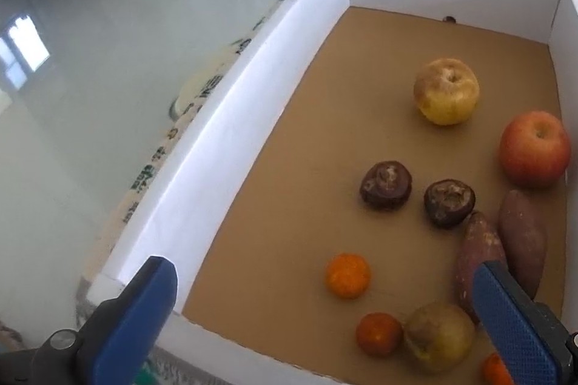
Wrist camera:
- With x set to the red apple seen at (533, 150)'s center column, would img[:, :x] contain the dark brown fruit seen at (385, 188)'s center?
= yes
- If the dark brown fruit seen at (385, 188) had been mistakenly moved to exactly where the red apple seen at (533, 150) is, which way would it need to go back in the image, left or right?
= left
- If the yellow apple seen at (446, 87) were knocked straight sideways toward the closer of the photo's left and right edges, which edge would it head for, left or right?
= right
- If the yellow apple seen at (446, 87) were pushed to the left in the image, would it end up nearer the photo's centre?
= yes
